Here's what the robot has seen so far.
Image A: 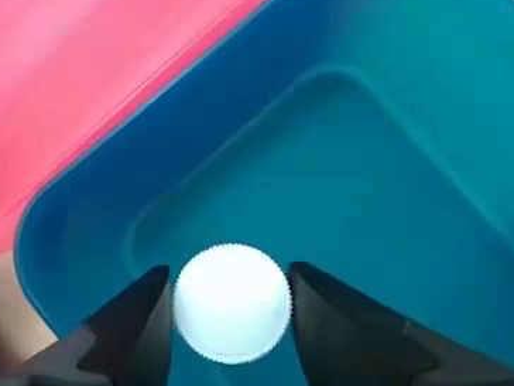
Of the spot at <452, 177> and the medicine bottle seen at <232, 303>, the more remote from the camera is the spot at <452, 177>.
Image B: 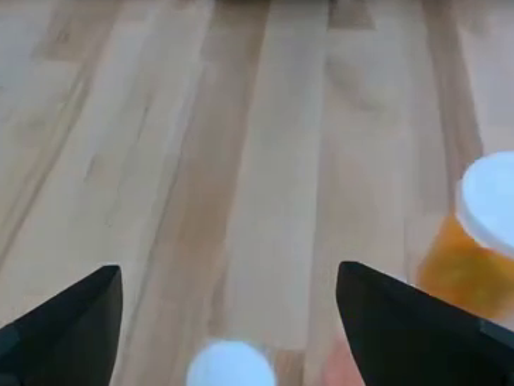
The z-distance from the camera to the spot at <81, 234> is 24 cm.
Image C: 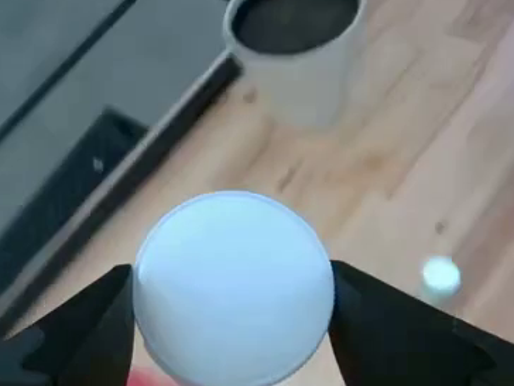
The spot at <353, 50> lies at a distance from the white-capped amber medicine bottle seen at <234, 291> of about 42 cm.
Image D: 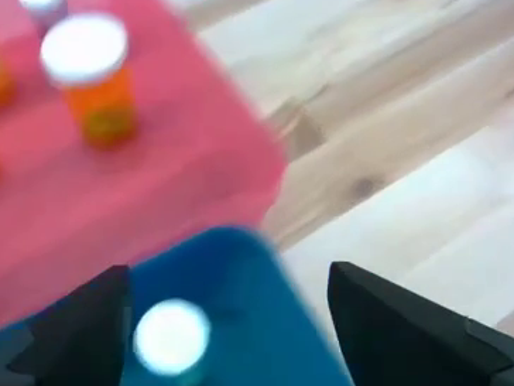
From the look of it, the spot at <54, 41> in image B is 35 cm from the camera.
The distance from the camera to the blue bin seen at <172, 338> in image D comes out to 16 cm.
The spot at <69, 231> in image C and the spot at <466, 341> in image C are 52 cm apart.
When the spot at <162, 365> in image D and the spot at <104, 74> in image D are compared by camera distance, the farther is the spot at <104, 74> in image D.
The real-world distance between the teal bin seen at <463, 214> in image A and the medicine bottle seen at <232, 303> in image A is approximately 11 cm.
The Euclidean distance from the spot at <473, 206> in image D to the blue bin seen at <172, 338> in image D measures 19 cm.
